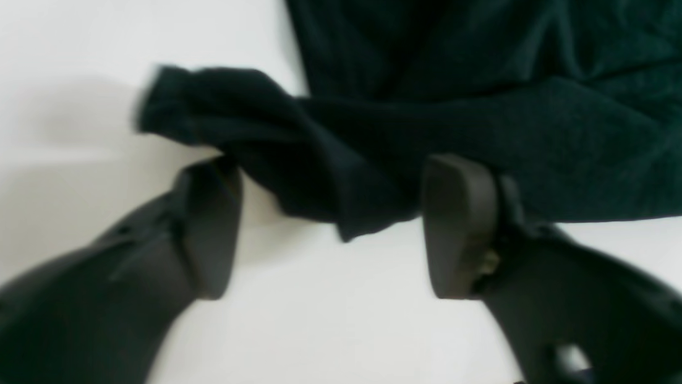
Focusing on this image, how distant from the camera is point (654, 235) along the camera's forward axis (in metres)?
0.182

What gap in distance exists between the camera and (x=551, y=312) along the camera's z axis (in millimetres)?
68

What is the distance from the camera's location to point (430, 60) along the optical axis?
12.4cm

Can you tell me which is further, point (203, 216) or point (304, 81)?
point (304, 81)

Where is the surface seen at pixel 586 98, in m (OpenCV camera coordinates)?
(0.099, -0.038, 0.135)

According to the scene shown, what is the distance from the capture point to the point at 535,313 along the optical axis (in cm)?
7.2

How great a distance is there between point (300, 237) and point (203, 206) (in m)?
0.055

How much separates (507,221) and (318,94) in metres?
0.076

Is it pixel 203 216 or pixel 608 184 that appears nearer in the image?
pixel 203 216

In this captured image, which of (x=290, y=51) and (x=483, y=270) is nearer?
(x=483, y=270)

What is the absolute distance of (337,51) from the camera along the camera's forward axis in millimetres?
127

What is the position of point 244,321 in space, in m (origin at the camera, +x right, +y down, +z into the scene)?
(-0.040, 0.054, 0.138)

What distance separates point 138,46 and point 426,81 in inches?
4.15

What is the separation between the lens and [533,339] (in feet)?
0.238

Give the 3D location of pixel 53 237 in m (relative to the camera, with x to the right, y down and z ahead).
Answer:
(-0.108, 0.017, 0.124)

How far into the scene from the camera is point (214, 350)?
13.8cm

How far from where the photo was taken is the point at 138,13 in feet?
0.394

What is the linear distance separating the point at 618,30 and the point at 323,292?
0.541ft

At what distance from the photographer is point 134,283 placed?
6.8cm

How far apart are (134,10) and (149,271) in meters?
0.100

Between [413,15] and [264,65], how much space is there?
0.194 ft
